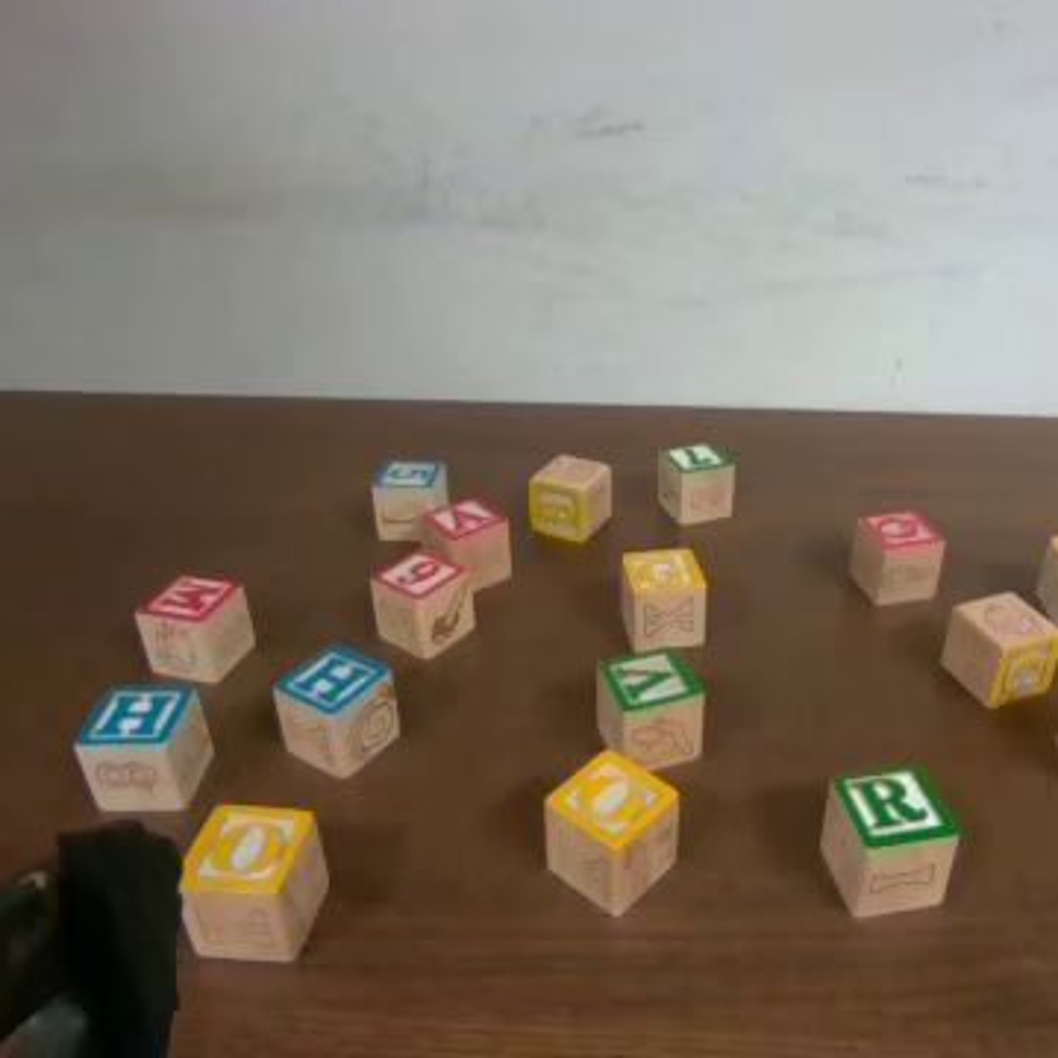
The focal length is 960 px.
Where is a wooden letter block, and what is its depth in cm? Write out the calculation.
Position in the image: (257, 862)
Edges: (254, 806), (254, 959)
Apparent size = 959 − 806 = 153 px
Actual size ≈ 4.3 cm
Depth = focal length × actual size ÷ apparent size = 960 × 4.3 ÷ 153 = 27.0 cm
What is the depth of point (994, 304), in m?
0.591
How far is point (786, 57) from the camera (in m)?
0.524
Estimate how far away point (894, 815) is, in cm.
28.8
